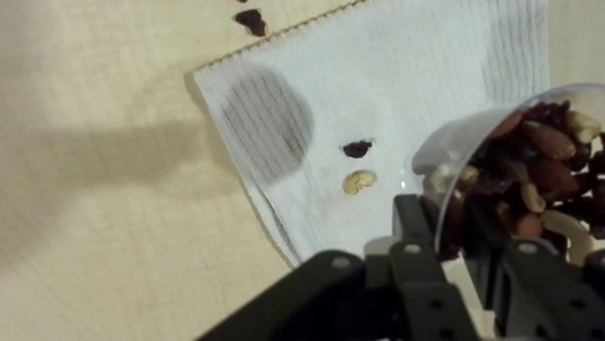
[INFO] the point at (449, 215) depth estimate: 15.2 centimetres
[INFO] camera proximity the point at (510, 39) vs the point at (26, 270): the point at (510, 39)
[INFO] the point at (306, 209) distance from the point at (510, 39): 18.2 centimetres
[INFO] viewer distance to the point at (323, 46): 31.1 centimetres
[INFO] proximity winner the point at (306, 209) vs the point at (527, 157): the point at (527, 157)
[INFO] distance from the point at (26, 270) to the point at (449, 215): 33.4 centimetres
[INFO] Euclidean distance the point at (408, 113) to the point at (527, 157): 18.4 centimetres
